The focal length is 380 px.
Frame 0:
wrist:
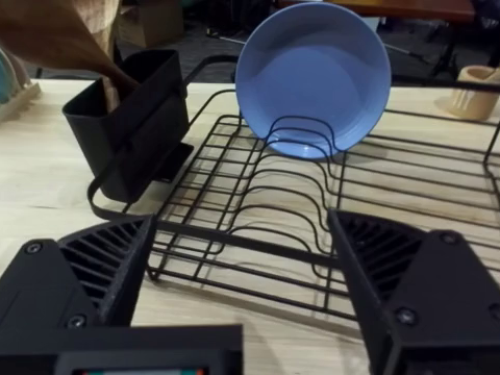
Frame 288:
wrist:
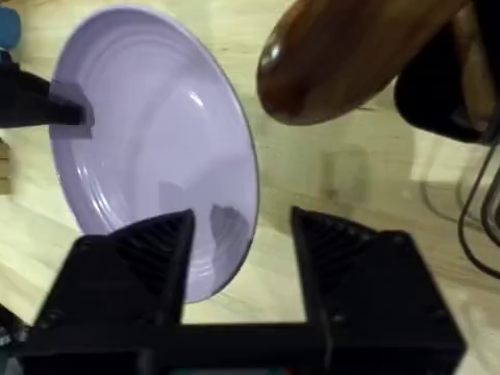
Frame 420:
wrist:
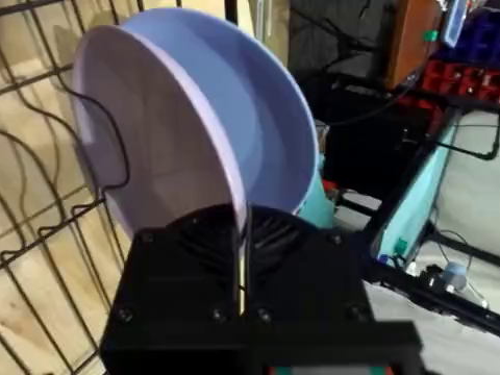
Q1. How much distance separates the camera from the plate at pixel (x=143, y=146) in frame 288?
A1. 9.6 inches

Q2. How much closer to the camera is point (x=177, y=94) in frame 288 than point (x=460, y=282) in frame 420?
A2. 58.9 inches

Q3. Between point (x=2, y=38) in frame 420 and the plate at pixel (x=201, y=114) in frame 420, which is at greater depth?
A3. point (x=2, y=38) in frame 420

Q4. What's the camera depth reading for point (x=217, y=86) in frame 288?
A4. 7.5 inches

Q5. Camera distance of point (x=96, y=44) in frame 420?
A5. 8.4 inches

